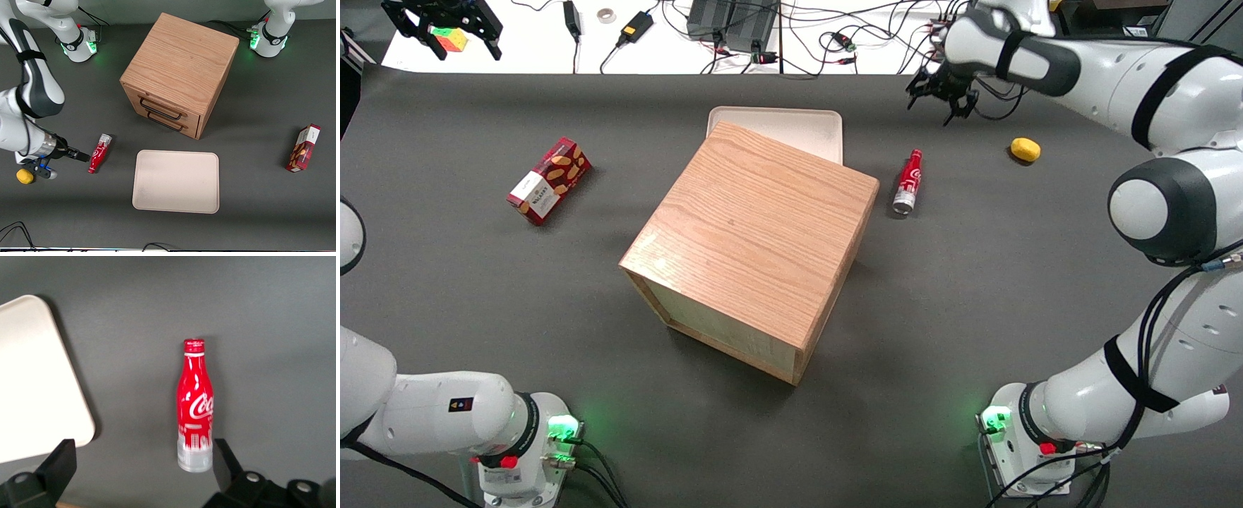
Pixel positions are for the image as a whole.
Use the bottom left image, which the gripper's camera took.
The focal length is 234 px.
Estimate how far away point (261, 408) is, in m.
0.34
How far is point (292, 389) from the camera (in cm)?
32.2
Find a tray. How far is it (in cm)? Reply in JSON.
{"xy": [15, 382], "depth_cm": 40.4}
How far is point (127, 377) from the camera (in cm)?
36.5
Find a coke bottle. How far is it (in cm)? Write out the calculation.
Pixel: (195, 408)
Edge pixels: (194, 339), (194, 472)
Span in pixels = 472 - 339 = 133 px
Physical span ~ 18.2 cm
Distance from the camera = focal length * physical span / span in pixels = 234 * 18.2 / 133 = 32.0 cm
